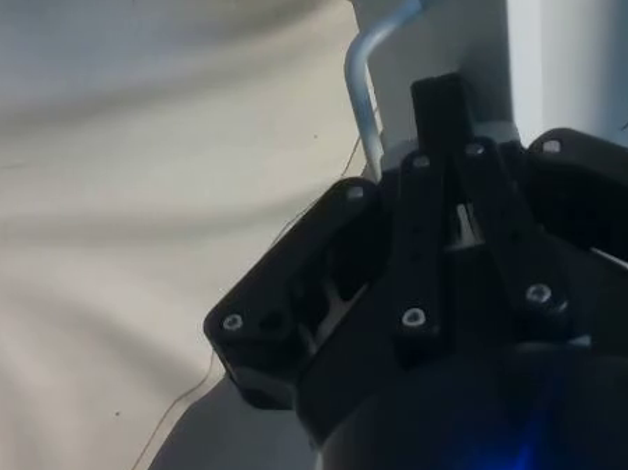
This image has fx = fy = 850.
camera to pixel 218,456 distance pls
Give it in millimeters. 1489 mm
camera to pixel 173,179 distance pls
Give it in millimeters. 604 mm
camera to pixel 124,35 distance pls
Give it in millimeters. 518 mm
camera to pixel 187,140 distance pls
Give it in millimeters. 593 mm
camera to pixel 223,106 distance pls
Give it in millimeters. 597 mm
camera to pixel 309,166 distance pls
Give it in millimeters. 689 mm
